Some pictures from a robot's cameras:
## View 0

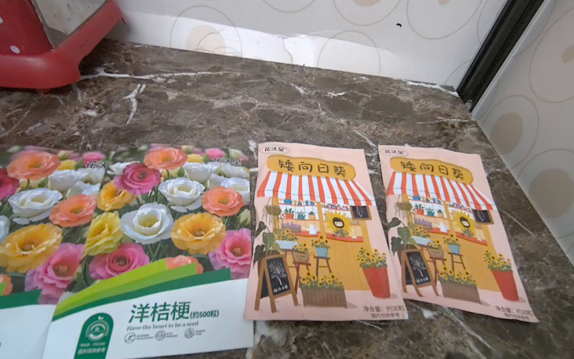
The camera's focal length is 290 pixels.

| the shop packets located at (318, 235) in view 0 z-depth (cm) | 23.5 |
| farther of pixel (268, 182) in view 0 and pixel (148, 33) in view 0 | pixel (148, 33) in view 0 |
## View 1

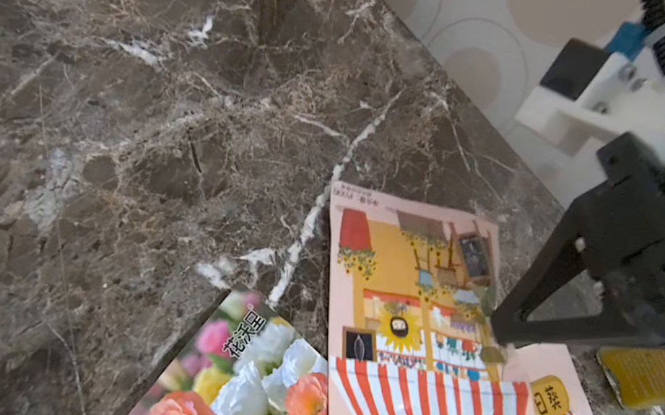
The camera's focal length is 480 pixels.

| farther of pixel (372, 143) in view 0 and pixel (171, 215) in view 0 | pixel (372, 143) in view 0 |
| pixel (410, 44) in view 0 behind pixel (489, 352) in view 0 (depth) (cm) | 27.6 |
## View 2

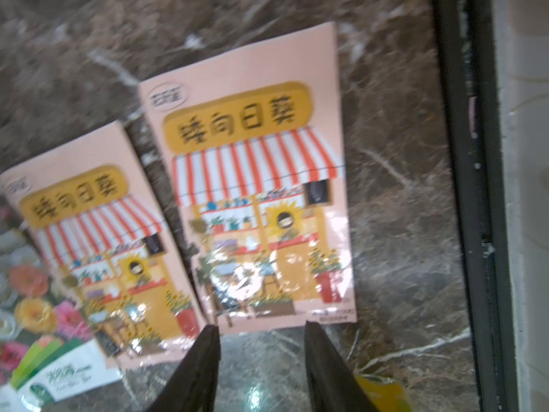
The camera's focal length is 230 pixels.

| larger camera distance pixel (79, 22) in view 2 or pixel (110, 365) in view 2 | pixel (110, 365) in view 2 |
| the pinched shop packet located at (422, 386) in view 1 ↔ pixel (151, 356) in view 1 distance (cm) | 13.9 |
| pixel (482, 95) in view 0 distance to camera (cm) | 47.4 |
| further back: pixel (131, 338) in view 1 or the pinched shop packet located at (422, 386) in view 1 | pinched shop packet located at (422, 386) in view 1 |
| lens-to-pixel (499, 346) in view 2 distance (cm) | 23.6 |
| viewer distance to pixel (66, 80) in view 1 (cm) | 23.1 |
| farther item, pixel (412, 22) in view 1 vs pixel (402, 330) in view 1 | pixel (412, 22) in view 1 |
